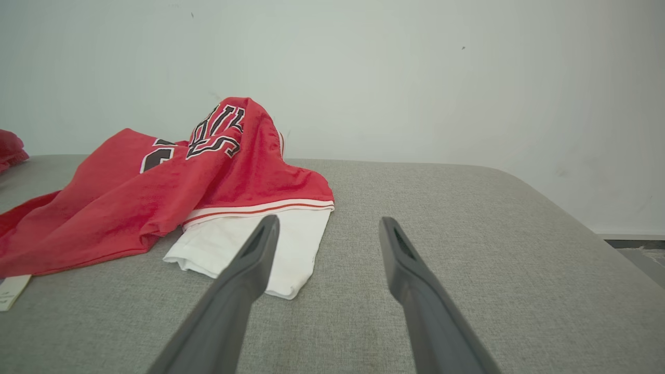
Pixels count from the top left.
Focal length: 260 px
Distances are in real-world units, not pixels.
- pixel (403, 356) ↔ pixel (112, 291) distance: 22 centimetres
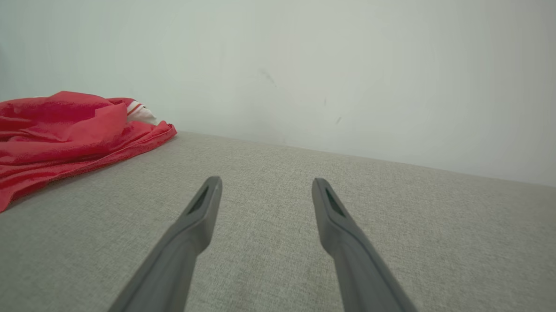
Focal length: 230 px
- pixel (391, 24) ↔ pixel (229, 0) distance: 30 centimetres
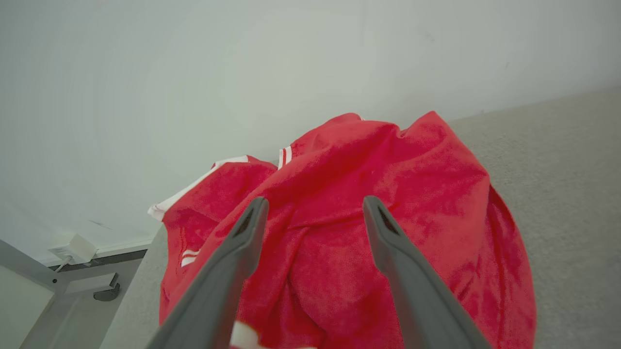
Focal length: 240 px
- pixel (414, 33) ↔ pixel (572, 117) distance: 25 centimetres
